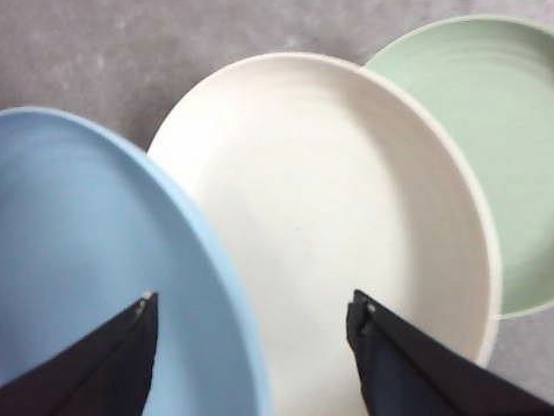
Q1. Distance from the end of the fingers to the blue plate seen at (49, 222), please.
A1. About 12.0 centimeters.

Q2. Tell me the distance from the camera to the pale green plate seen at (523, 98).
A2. About 34.8 centimeters.

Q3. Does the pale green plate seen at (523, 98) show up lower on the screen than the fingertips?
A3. No.

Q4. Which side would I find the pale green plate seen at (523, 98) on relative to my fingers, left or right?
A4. Right.

